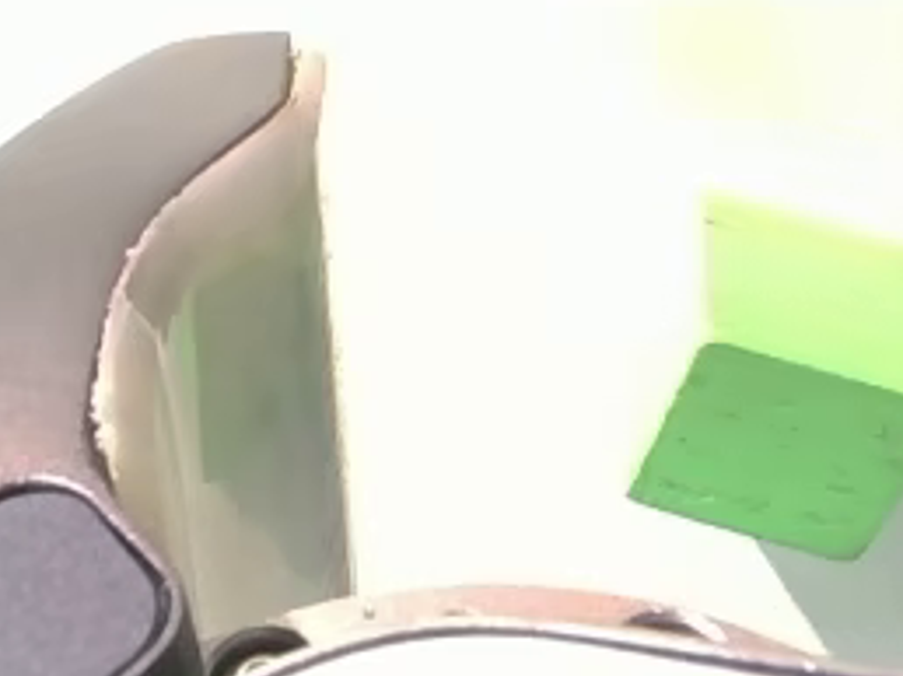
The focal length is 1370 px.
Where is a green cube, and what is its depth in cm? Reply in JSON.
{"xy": [817, 401], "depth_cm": 20.1}
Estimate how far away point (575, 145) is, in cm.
23.8
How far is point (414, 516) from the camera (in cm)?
29.7
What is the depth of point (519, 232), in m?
0.250
